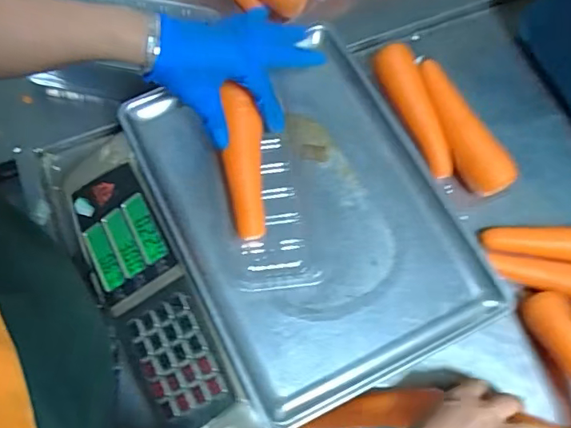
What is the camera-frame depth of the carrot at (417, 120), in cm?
60.2
